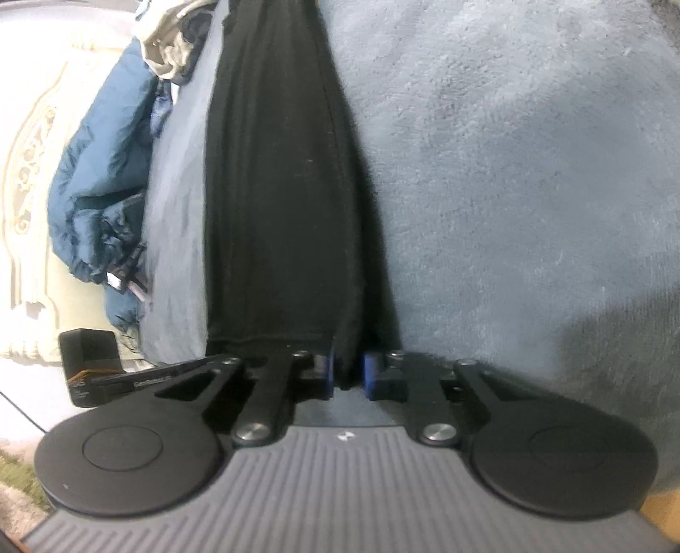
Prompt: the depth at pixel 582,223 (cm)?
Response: 7.5 cm

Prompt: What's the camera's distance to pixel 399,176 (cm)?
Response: 13.5 cm

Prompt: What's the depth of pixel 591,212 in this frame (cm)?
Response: 7.3 cm

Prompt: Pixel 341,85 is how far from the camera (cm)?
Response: 15.8 cm

